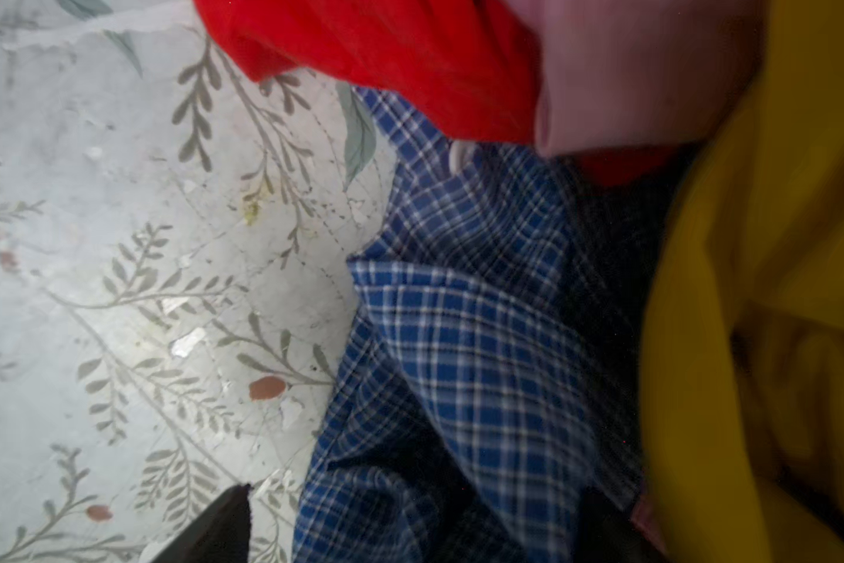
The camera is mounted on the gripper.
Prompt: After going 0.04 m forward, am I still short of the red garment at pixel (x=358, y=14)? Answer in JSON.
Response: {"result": false}

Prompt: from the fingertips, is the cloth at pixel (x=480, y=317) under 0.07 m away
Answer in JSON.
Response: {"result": true}

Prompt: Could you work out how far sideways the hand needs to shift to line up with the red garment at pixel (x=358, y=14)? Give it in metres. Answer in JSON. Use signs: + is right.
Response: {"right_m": -0.009}

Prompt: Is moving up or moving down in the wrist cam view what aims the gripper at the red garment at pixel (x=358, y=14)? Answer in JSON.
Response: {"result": "up"}

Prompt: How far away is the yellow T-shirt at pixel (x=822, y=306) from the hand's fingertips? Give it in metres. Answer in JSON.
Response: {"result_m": 0.090}

